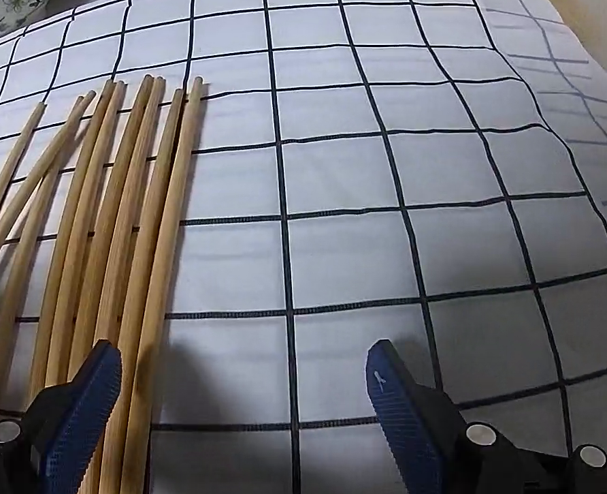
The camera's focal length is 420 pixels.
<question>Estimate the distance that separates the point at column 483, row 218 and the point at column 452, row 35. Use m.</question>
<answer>0.139 m</answer>
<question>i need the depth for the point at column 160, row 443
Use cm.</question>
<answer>11.7 cm</answer>
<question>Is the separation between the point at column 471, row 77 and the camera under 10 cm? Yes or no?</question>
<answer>No</answer>
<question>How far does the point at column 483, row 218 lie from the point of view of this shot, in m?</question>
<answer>0.158 m</answer>
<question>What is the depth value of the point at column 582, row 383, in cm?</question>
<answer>12.2 cm</answer>
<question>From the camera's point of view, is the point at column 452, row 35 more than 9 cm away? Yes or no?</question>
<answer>Yes</answer>
